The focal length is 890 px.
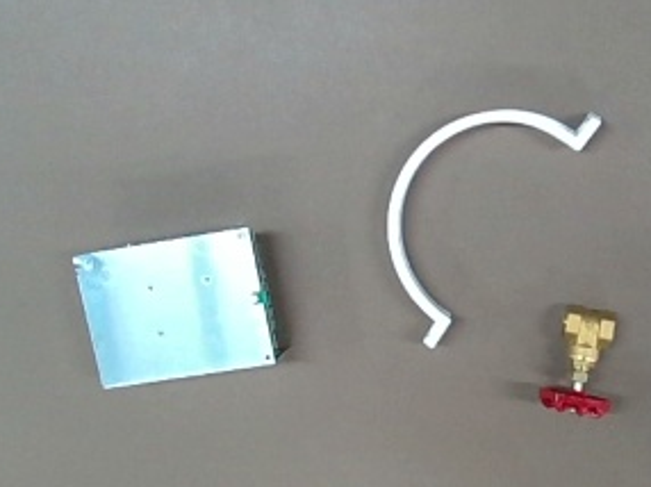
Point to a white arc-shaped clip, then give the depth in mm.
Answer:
(397,208), 621 mm

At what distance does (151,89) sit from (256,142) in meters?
0.08

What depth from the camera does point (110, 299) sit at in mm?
646

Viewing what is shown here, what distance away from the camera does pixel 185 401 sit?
0.69 meters

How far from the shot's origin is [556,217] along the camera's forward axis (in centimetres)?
61.2

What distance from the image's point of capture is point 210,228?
0.66 meters

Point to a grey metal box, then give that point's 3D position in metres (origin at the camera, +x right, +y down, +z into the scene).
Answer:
(183, 303), at (-0.097, 0.042, 0.636)

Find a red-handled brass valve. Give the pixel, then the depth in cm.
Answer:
[579, 365], 59.7 cm

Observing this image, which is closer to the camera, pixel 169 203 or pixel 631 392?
pixel 631 392

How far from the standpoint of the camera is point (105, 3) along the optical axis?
0.65 m

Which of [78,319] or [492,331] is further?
[78,319]

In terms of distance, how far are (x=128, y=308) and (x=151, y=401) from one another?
8.8 cm

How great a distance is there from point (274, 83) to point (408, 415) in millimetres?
261

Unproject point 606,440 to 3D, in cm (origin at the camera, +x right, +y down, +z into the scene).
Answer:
(20.7, 14.5, 62.8)

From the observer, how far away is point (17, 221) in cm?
69.0

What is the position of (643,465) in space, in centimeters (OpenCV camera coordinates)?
(23.4, 16.4, 62.5)

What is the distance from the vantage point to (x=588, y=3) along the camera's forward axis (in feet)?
1.93

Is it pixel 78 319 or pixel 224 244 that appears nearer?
pixel 224 244

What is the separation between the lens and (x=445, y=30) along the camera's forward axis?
60.9 cm

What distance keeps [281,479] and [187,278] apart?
0.17m
